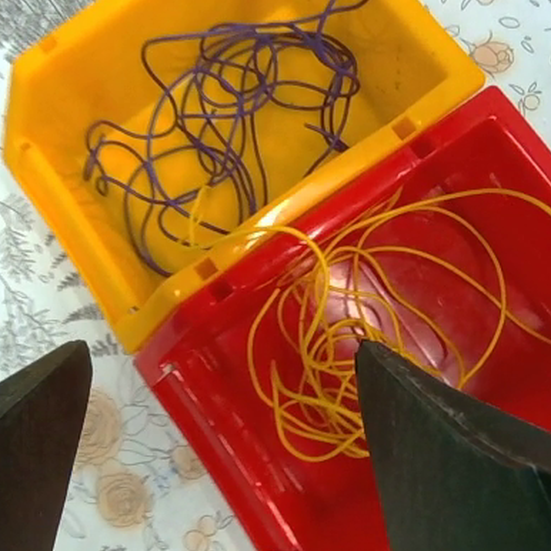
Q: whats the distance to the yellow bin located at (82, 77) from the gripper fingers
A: approximately 6.1 inches
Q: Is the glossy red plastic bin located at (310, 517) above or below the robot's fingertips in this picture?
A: below
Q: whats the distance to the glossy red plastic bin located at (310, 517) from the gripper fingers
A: approximately 5.5 inches
